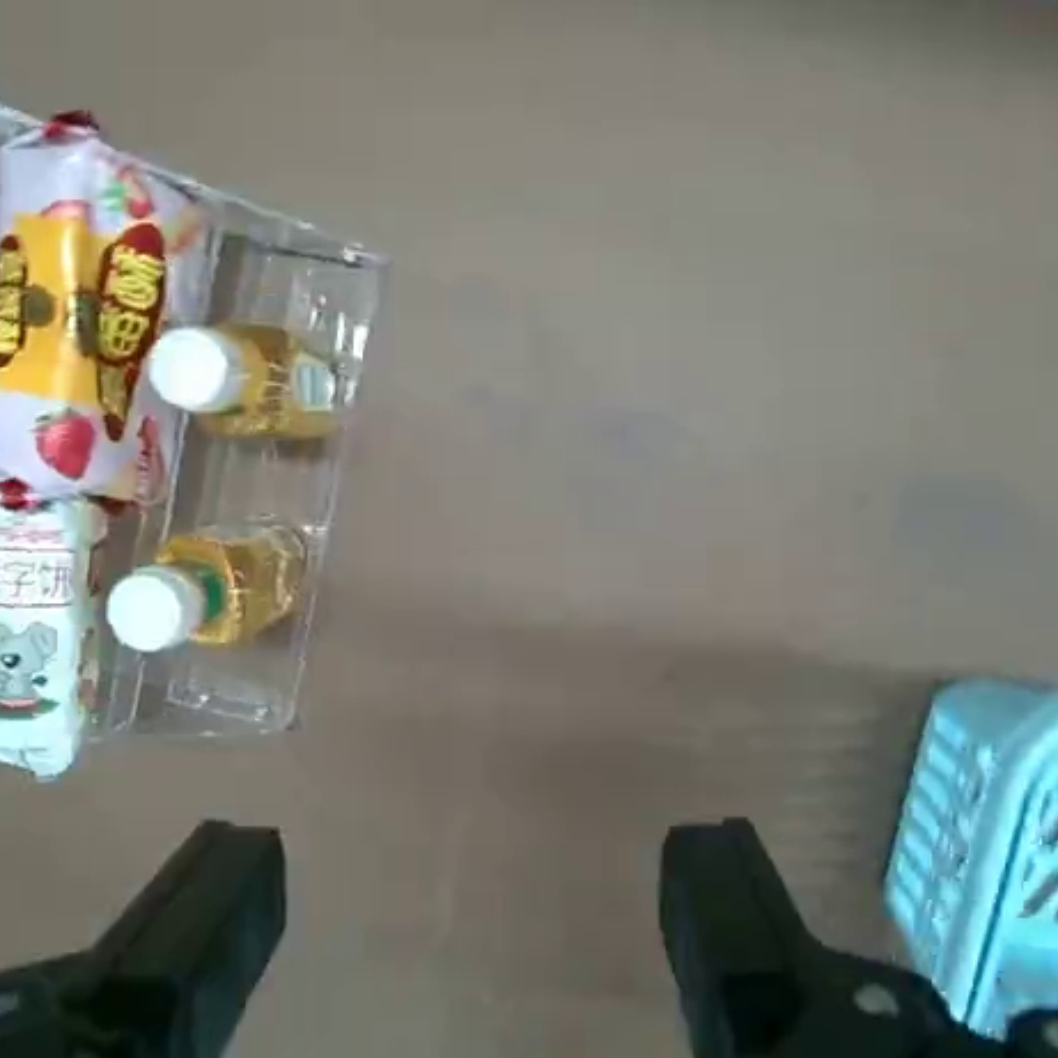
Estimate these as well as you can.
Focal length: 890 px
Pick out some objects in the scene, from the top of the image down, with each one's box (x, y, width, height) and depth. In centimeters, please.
- yellow juice bottle: [145, 324, 199, 117], 42.9 cm
- yellow juice bottle: [108, 528, 197, 124], 46.5 cm

